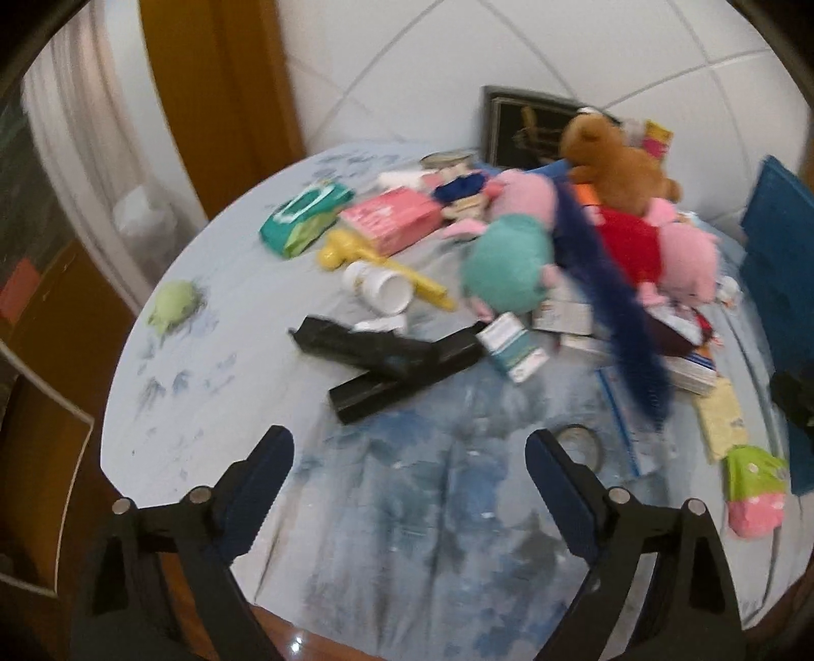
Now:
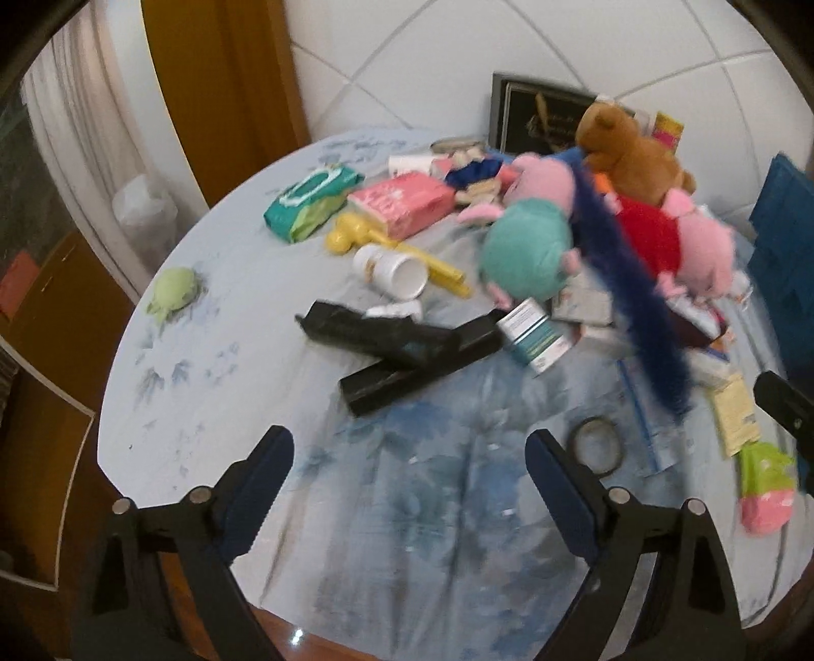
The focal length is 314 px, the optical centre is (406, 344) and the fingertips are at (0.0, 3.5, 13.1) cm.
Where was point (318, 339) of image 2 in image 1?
[309, 352]
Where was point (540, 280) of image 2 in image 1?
[519, 294]
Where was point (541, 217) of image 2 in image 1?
[522, 232]
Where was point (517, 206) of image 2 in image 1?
[499, 221]
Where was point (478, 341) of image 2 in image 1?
[459, 354]
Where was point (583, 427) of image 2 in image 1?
[563, 434]
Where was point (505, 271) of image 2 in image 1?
[486, 285]
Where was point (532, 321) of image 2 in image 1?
[511, 334]
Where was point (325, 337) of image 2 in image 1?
[316, 350]
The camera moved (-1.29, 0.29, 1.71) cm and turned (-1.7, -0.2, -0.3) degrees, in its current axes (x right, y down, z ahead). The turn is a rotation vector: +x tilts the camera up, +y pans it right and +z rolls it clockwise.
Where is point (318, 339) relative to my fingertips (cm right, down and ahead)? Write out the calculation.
In image 1: (309, 352)
Lens distortion: small
With the camera's turn undone = (309, 352) rotated by (1.7, 0.2, 0.3) degrees = (310, 342)
Parallax in x = 310 - 318 = -8 px, too small to triangulate
Depth by eye ≈ 29.3 cm
Right of the camera ≈ -8.4 cm
Down from the camera ≈ -0.5 cm
From the fingertips = (right, down, depth) - fingertips = (-8.4, -0.5, 29.3) - (0.0, 3.5, 13.1) = (-8.4, -4.0, 16.2) cm
Between the fingers? no
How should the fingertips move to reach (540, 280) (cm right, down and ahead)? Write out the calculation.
In image 1: (519, 294)
Lens distortion: too large to triangulate
Depth by eye ≈ 26.3 cm
Right of the camera ≈ 12.2 cm
Down from the camera ≈ -5.9 cm
From the fingertips = (right, down, depth) - fingertips = (12.2, -5.9, 26.3) - (0.0, 3.5, 13.1) = (12.2, -9.4, 13.2) cm
Between the fingers? no
